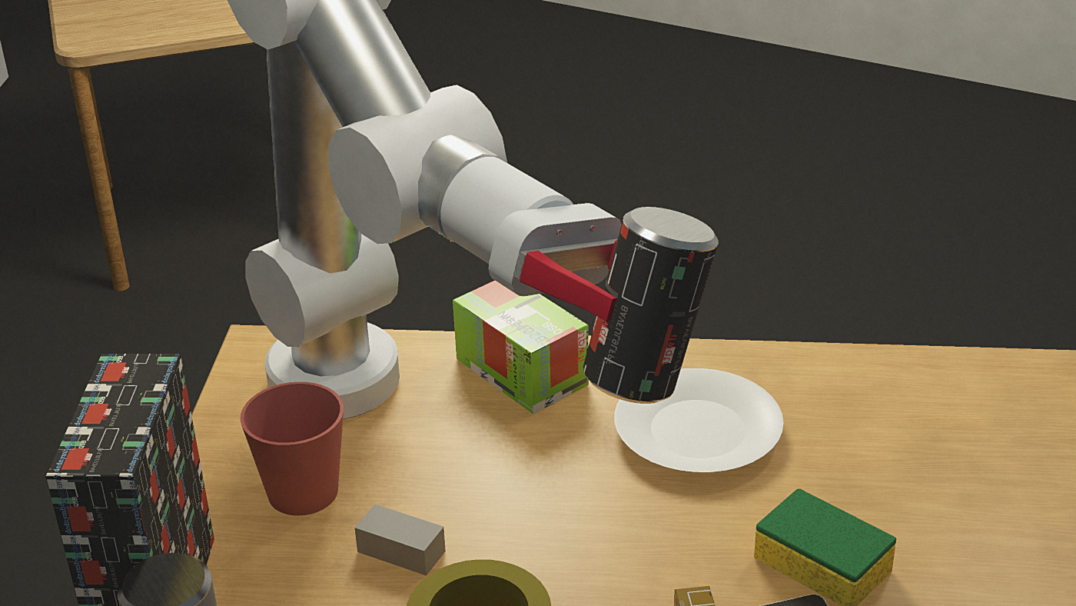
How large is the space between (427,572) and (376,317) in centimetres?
144.6

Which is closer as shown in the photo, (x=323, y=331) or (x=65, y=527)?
(x=65, y=527)

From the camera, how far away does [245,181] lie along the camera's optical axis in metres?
3.124

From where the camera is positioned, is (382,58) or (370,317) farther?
(370,317)

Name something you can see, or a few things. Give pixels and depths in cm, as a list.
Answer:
- plate (703, 423): 144.4 cm
- box (129, 474): 110.6 cm

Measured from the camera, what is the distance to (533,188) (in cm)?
114.0

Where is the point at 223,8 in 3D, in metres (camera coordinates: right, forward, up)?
(-0.535, 2.683, 0.501)

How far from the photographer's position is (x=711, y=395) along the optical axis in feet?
4.835

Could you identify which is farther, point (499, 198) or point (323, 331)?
point (323, 331)

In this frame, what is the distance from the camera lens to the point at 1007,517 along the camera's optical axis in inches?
52.55

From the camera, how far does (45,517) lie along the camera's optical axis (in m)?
2.301

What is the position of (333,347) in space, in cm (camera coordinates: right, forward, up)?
(-18.7, 144.9, -4.1)

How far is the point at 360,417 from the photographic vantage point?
146.9 cm

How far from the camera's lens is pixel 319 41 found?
1.219 meters

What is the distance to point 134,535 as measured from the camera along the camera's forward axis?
1.136m

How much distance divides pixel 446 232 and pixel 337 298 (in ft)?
0.840

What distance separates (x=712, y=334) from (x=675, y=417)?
1.207 metres

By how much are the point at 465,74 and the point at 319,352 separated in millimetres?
2123
